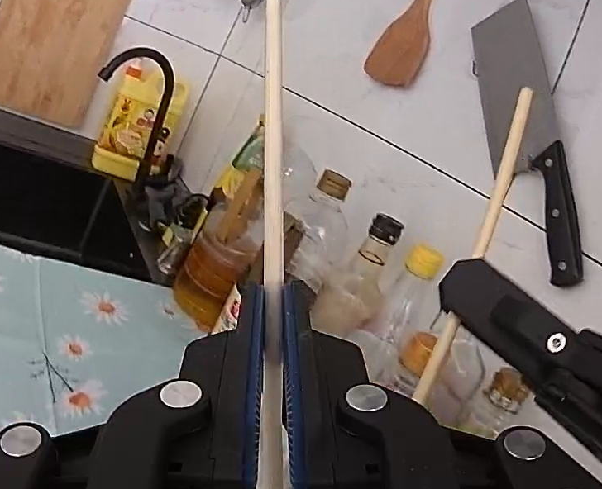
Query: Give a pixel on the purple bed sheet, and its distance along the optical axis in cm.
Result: I don't see any purple bed sheet in this image.
Query: Camera-to-cleaver at 509,47 range? Measure in cm.
Result: About 45.1 cm from the camera.
